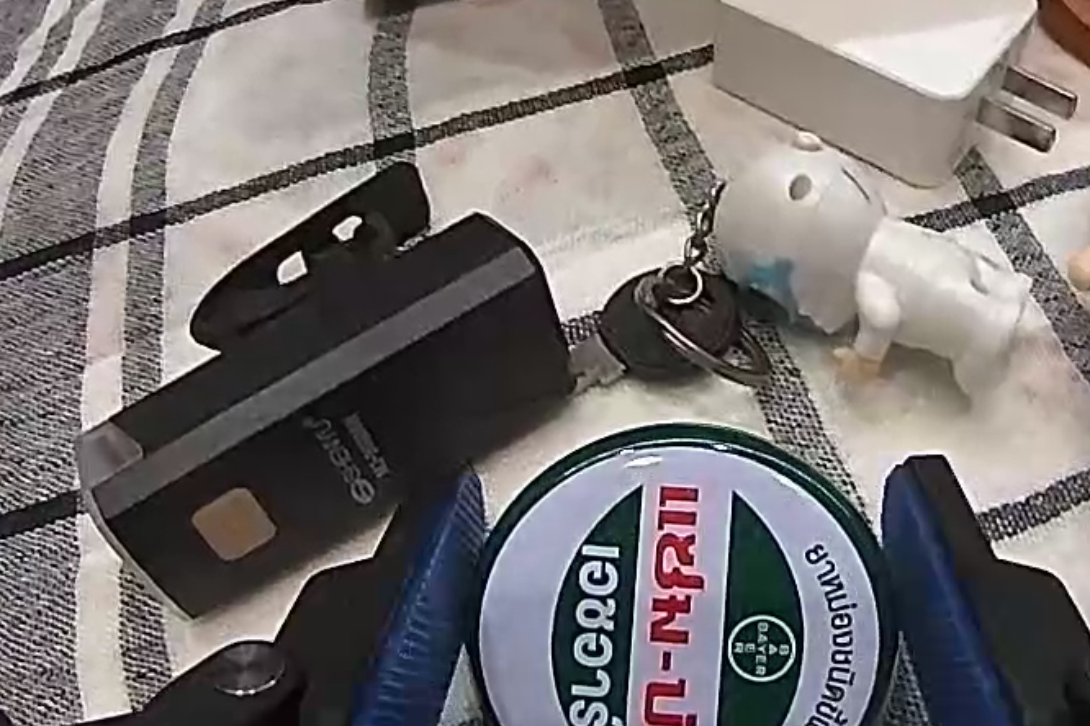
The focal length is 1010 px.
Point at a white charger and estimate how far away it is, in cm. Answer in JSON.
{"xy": [860, 31], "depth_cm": 18.1}
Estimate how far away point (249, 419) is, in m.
0.119
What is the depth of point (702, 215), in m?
0.165
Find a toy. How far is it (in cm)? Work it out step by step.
Pixel: (796, 231)
Opposite edges: (733, 180), (1003, 363)
Size in the image = sqrt((1003 - 733)^2 + (363 - 180)^2) = 326 px
Real size: about 4.9 cm
Depth = focal length * real size / size in the image = 1010 * 4.9 / 326 = 15.2 cm
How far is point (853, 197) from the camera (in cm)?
15.0
